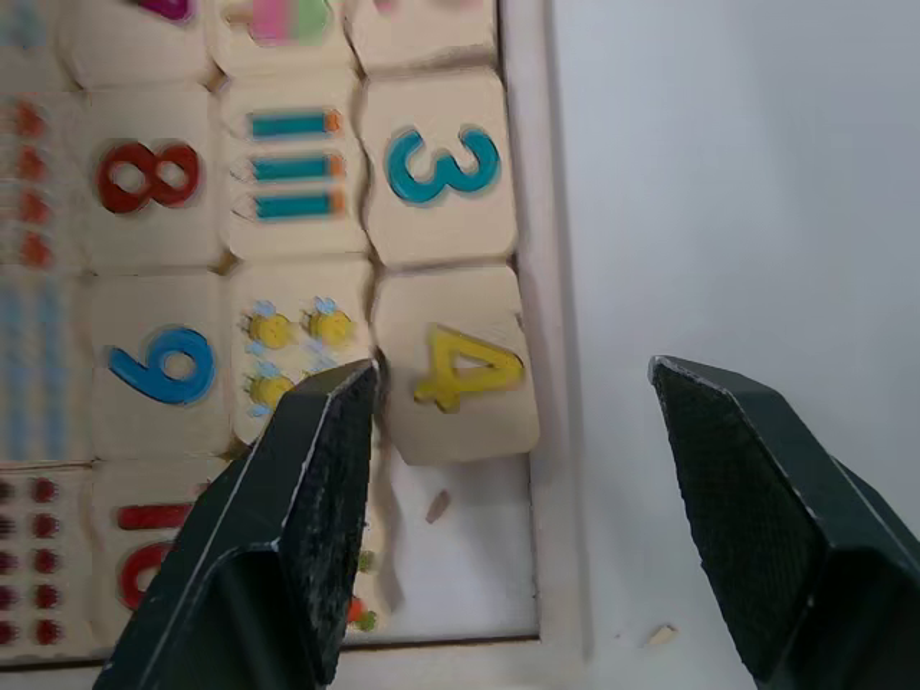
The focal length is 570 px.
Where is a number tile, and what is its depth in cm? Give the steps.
Pixel: (449, 331)
Edge pixels: (440, 270), (467, 458)
Size in the image = √((467 - 440)² + (458 - 270)²) = 190 px
Actual size ≈ 3.7 cm
Distance from the camera = focal length × actual size / size in the image = 570 × 3.7 / 190 = 11.1 cm
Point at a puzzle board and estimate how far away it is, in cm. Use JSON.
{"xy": [285, 219], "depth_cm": 10.9}
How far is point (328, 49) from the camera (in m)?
0.11
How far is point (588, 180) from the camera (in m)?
0.11
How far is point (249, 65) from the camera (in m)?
0.11
